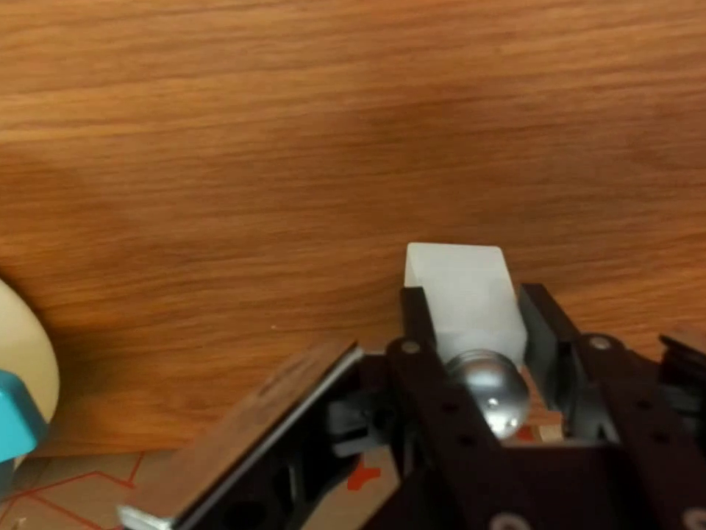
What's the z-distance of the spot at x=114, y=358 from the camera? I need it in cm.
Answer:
24.0 centimetres
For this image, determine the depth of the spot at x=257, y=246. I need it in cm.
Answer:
21.0 centimetres
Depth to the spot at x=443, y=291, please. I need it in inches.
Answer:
6.6 inches
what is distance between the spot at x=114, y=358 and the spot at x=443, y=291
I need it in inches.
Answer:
6.0 inches
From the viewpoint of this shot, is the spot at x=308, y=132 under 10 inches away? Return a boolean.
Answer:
true
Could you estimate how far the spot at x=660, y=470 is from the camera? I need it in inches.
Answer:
3.1 inches
